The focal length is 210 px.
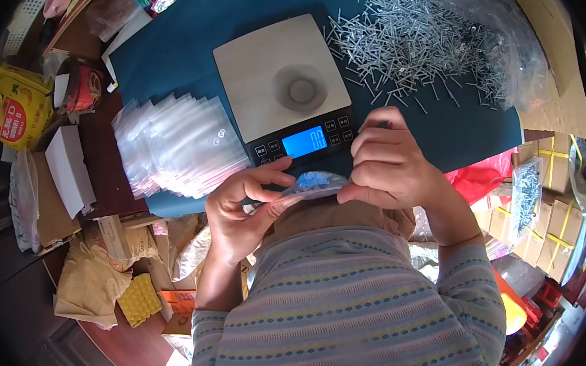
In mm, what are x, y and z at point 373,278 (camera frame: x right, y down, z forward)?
(93, 110, 213)

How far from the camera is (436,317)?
0.476 ft

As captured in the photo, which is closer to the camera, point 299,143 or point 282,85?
point 282,85

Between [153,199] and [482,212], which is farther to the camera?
[482,212]

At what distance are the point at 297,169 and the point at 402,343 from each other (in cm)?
27.4

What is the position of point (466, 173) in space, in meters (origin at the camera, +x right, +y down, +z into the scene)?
(0.636, -0.030, 0.580)

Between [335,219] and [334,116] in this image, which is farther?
[335,219]

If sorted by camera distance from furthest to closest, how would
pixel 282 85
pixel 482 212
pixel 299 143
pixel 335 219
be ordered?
1. pixel 482 212
2. pixel 335 219
3. pixel 299 143
4. pixel 282 85

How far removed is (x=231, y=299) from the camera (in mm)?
269

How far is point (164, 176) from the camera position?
319 mm

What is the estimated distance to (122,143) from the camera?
317 mm

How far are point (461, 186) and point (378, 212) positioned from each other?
0.510m

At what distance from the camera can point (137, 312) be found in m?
0.766

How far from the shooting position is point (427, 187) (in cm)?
18.0

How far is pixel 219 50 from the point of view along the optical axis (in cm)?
25.5

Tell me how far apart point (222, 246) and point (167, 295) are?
1118 millimetres

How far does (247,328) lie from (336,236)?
0.603ft

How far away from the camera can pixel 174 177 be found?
12.44 inches

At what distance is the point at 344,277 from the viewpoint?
223mm

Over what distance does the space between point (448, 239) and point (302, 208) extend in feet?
0.843

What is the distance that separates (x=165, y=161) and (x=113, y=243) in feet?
1.653

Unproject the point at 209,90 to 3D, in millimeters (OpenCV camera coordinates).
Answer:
(-135, -148, 299)

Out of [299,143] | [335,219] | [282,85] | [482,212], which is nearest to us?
[282,85]
